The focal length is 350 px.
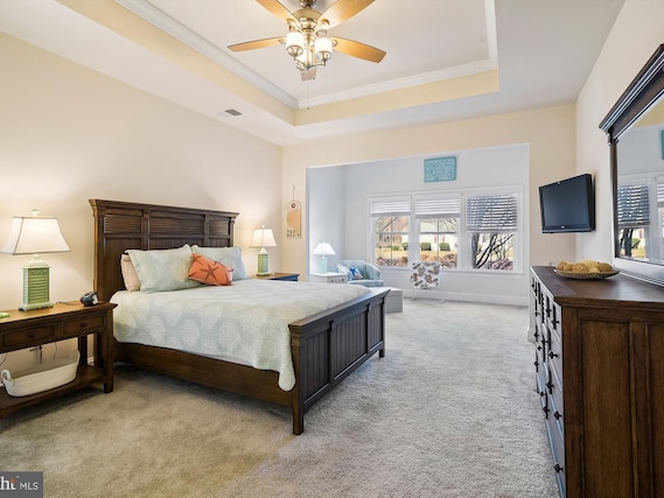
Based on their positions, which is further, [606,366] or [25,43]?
[25,43]

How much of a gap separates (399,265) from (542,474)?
587 cm

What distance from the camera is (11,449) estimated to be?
2.06m

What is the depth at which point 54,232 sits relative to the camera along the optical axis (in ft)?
8.76

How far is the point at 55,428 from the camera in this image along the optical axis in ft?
7.50

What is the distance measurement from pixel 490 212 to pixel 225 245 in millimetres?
4839

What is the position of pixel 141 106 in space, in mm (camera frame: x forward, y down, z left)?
(3747, -1497, 2000)

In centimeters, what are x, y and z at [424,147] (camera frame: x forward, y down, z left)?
(486, -140, -127)

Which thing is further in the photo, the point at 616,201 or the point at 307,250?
the point at 307,250

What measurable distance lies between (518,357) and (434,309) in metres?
2.50

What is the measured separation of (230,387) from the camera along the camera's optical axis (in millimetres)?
2520

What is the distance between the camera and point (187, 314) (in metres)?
2.70

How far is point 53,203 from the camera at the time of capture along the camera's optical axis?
3.06 metres

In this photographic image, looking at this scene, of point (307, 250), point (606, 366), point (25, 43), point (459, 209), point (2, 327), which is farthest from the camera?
point (459, 209)

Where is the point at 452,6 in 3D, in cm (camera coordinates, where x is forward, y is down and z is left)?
(285, -196, -97)

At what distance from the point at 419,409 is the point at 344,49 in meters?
2.80

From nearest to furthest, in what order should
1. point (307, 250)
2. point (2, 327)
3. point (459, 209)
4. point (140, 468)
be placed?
point (140, 468) < point (2, 327) < point (307, 250) < point (459, 209)

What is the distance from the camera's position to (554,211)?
3530mm

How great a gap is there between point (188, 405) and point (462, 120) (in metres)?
4.41

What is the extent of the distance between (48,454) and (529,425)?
288 cm

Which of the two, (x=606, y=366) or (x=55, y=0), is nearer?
(x=606, y=366)

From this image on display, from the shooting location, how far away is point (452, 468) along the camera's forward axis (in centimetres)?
186

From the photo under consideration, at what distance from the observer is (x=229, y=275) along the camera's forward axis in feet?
12.4
